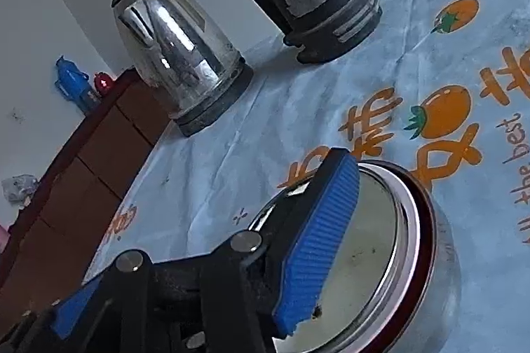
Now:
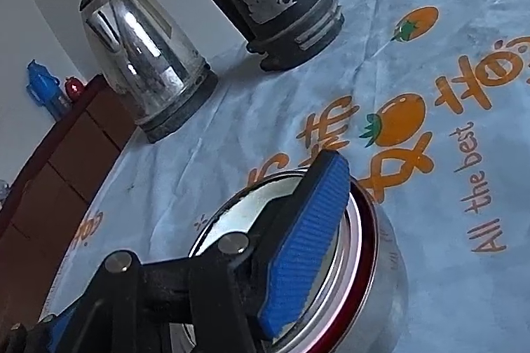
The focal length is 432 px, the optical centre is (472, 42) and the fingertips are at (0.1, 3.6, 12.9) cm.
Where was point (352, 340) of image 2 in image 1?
[410, 332]
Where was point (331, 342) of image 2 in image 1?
[392, 334]
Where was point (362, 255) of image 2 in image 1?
[421, 247]
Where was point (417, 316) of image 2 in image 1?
[466, 308]
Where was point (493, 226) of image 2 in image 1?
out of view
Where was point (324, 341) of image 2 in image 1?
[385, 333]
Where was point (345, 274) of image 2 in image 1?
[404, 266]
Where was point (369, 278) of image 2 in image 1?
[429, 270]
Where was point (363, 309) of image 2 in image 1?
[423, 302]
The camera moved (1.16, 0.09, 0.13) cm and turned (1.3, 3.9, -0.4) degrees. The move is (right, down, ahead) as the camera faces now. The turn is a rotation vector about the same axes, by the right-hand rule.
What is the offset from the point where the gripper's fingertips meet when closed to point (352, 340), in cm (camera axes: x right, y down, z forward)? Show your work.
Match in image 1: (410, 332)
Lens distortion: too large to triangulate
Estimated depth ≈ 12.4 cm
Right of the camera ≈ -4.3 cm
Down from the camera ≈ 10.7 cm
From the fingertips = (right, down, depth) − fingertips = (-4.3, 10.7, 12.4) − (0.1, 3.6, 12.9) = (-4.4, 7.1, -0.5) cm
Between the fingers? no
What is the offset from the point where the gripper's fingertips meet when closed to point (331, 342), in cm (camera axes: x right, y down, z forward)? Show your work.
Match in image 1: (392, 334)
Lens distortion: too large to triangulate
Estimated depth ≈ 11.9 cm
Right of the camera ≈ -5.0 cm
Down from the camera ≈ 10.6 cm
From the fingertips = (right, down, depth) − fingertips = (-5.0, 10.6, 11.9) − (0.1, 3.6, 12.9) = (-5.1, 7.0, -1.0) cm
Between the fingers? no
